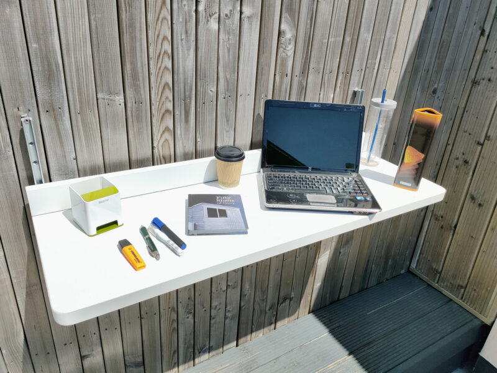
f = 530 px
At full length, the laptop keyboard measures close to 0.29 metres.
Looking through the camera, the laptop is about 1.62 metres away.
Edge to edge, the laptop spans 0.36 metres.
The longest side of the drinking straw is approximately 0.25 metres.
